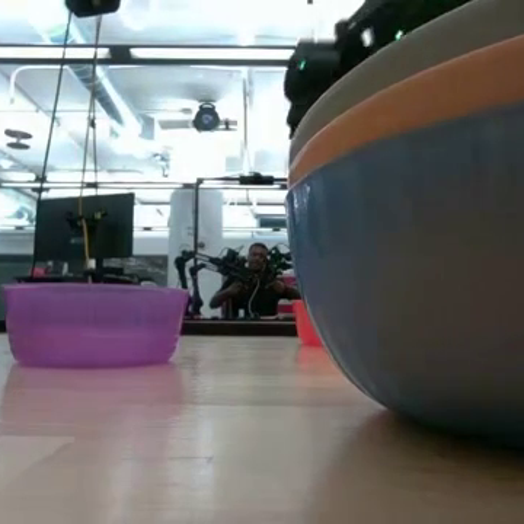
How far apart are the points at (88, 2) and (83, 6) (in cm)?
0.7
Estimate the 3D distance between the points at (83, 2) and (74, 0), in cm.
2.8
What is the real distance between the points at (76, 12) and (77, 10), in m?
0.002
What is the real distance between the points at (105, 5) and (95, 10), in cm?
2.2
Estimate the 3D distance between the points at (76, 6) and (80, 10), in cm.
0.8
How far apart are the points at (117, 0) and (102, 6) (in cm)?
1.8
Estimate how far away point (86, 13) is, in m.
0.507
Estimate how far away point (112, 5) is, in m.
0.534
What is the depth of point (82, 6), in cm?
51.0
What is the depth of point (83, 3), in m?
0.512
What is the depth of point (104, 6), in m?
0.527
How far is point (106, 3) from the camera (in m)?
0.532
